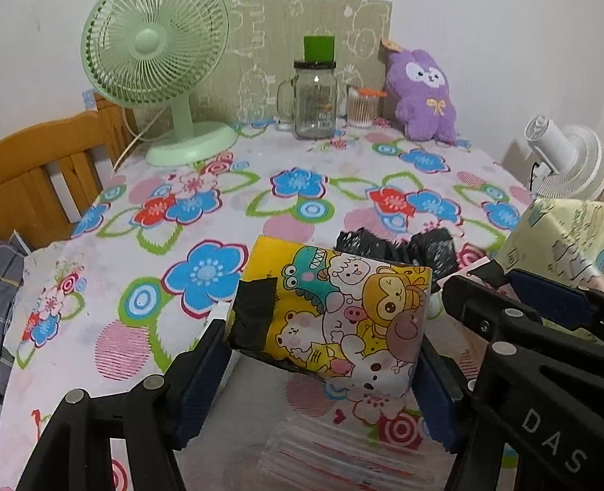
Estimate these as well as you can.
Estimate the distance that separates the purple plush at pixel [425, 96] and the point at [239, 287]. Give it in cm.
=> 53.7 cm
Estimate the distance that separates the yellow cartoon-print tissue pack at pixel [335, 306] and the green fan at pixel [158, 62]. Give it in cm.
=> 38.4 cm
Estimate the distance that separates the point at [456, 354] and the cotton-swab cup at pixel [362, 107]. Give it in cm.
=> 48.7 cm
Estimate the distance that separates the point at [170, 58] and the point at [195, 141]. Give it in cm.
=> 17.5 cm
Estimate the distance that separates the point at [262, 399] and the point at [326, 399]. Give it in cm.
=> 4.2 cm
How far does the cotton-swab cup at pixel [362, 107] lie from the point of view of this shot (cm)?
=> 52.3 cm
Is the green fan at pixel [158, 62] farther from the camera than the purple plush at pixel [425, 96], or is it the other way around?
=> The purple plush
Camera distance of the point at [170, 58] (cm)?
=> 29.9 cm
